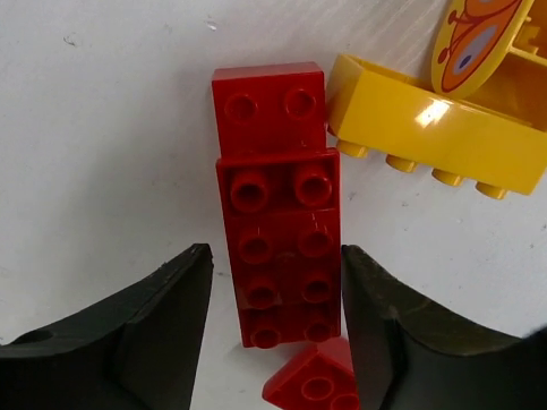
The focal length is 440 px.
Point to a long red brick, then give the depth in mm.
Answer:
[281, 235], 127 mm

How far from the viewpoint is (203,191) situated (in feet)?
0.51

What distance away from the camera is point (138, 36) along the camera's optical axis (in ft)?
0.43

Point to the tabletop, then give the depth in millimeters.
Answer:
[61, 97], 138 millimeters

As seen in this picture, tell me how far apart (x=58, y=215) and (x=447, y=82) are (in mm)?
133

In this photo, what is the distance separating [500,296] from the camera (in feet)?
0.61

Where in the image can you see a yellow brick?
[439,144]

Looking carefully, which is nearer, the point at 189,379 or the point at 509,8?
the point at 509,8

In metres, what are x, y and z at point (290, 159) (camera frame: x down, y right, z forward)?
(-0.012, 0.005, 0.119)

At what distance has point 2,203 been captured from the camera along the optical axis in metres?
0.15

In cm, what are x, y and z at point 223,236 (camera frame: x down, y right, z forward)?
(1.1, -1.8, 16.4)

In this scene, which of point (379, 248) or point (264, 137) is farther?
point (379, 248)

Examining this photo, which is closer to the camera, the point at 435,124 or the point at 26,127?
the point at 435,124

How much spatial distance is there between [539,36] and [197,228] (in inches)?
4.71

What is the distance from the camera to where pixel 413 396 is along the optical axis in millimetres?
66

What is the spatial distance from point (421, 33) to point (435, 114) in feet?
0.12

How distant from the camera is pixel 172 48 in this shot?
0.13 metres

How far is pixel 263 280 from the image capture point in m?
0.13

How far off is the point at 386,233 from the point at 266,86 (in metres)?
0.08

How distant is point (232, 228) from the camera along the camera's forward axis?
0.415 feet
